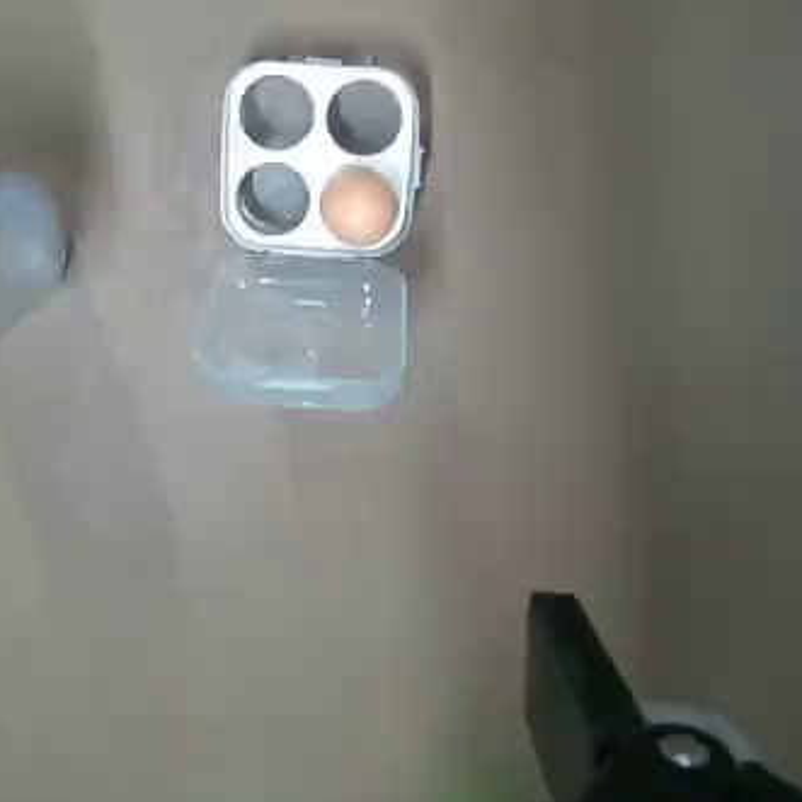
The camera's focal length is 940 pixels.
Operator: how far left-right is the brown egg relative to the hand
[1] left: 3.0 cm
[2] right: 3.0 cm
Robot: 2
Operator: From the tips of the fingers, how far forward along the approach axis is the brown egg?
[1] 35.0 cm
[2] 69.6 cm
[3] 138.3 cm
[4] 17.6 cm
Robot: 1
